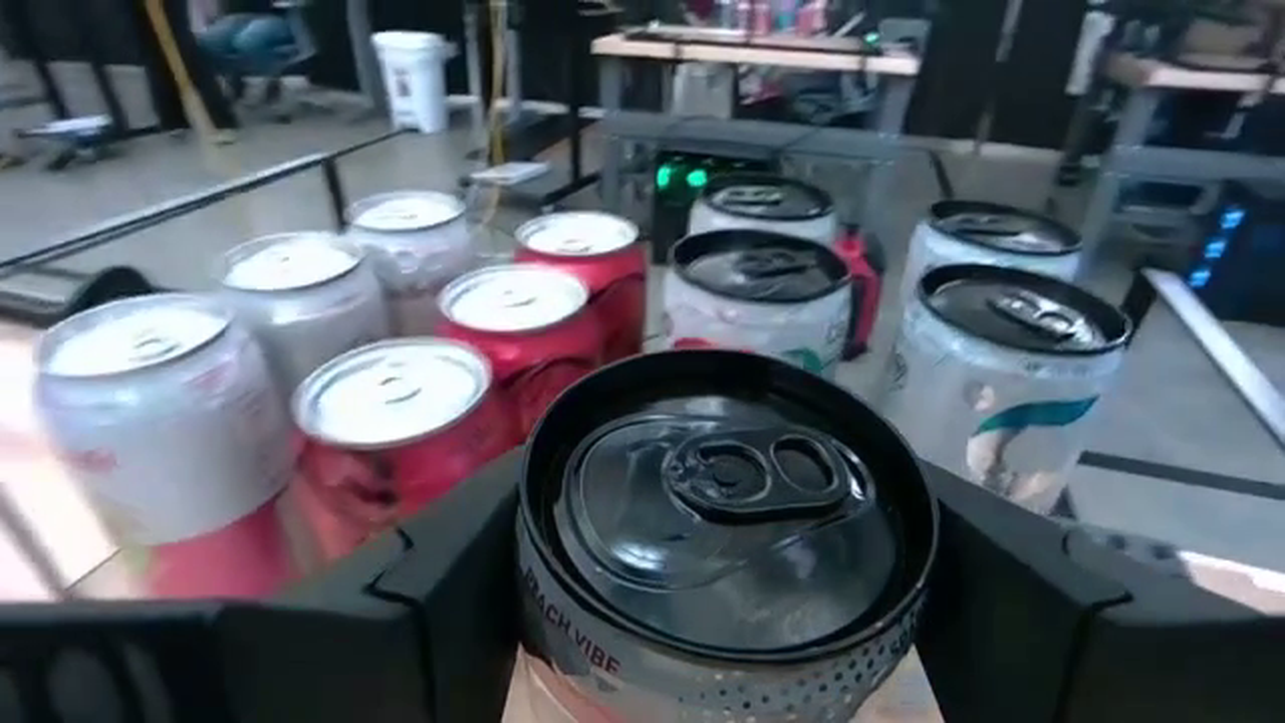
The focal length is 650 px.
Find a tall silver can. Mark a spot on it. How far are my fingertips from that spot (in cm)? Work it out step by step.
Where the fingertips would meet: at (713, 475), depth ≈ 10.9 cm
Tall silver can: at (721, 527), depth ≈ 8.8 cm
Ahead = object depth - fingertip depth = 8.8 - 10.9 = -2.1 cm
Right of the fingertips ≈ -0.1 cm
Down from the fingertips ≈ 0.4 cm
Distance = √(ahead² + right² + down²) = √((-2.1)² + (-0.1)² + 0.4²) = 2.1 cm
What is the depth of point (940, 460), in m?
0.181
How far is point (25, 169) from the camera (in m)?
3.376
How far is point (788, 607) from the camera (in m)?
0.081
